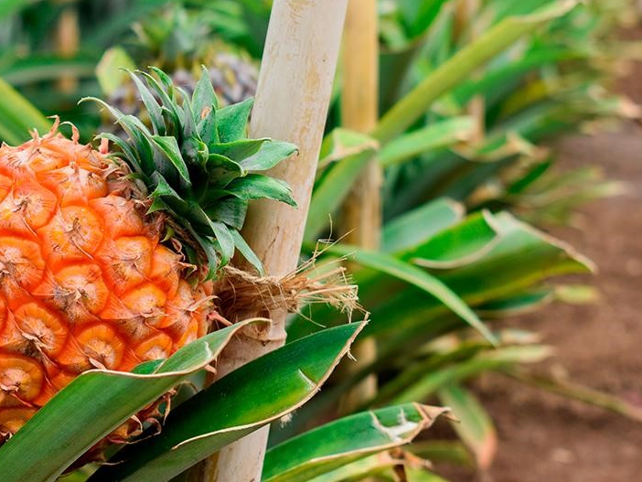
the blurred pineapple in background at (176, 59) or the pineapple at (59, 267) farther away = blurred pineapple in background
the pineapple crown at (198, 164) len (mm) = 107
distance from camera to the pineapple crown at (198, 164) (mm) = 669
